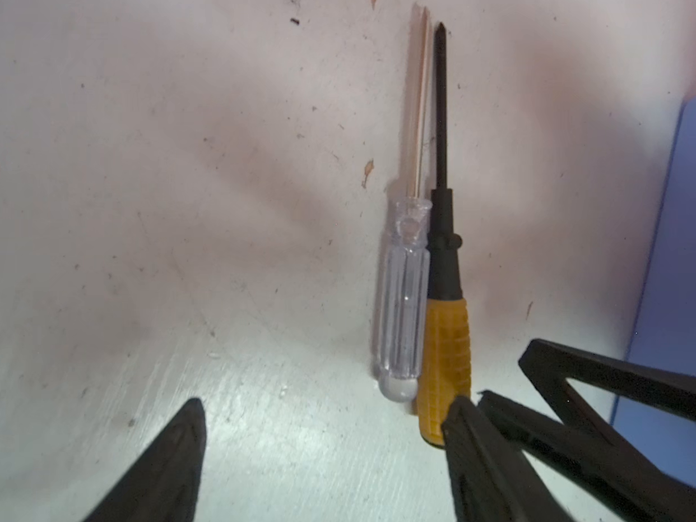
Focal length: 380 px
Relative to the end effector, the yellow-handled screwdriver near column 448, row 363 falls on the right.
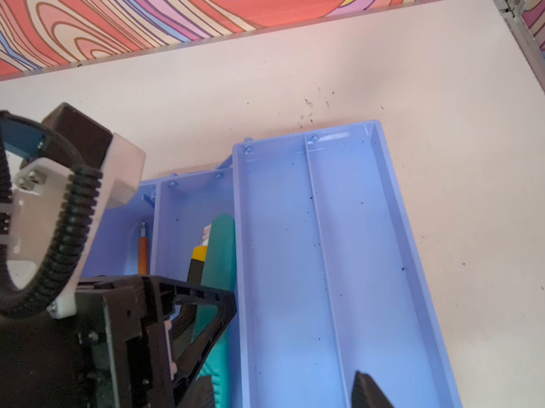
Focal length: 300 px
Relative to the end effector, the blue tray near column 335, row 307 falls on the right.
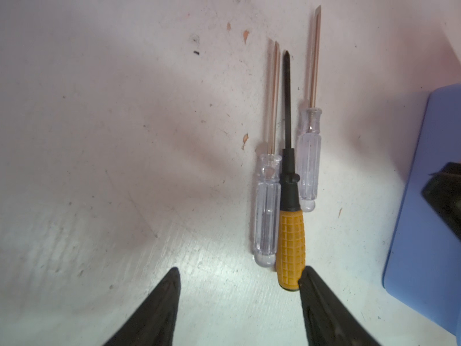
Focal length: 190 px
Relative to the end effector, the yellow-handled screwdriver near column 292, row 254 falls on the right.
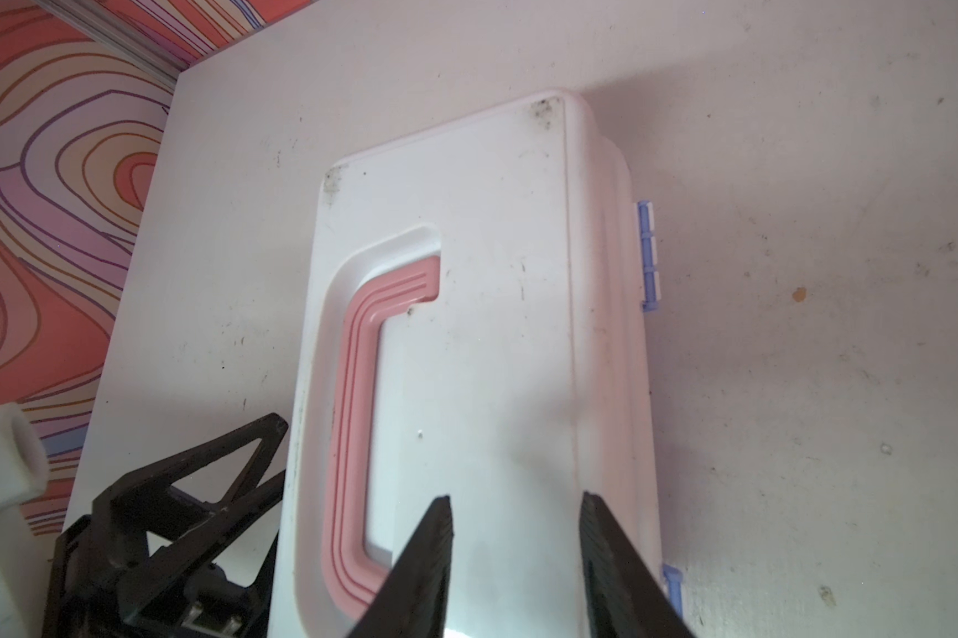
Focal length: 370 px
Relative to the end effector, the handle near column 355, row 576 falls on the left.
